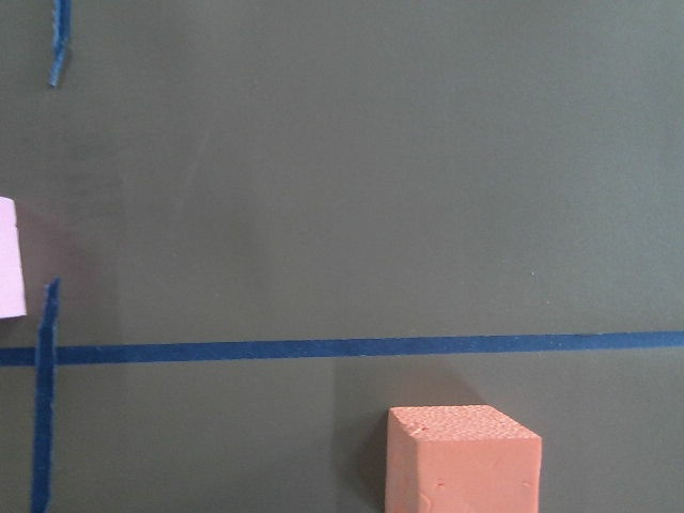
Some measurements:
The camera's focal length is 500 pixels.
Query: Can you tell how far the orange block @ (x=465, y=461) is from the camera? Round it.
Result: 22 centimeters
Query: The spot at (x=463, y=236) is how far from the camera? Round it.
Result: 29 centimeters
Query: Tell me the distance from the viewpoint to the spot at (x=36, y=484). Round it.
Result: 25 centimeters
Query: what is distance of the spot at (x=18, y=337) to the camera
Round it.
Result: 26 centimeters
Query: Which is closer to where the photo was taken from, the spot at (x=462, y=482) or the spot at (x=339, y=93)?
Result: the spot at (x=462, y=482)
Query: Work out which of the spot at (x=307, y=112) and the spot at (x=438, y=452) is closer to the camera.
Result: the spot at (x=438, y=452)
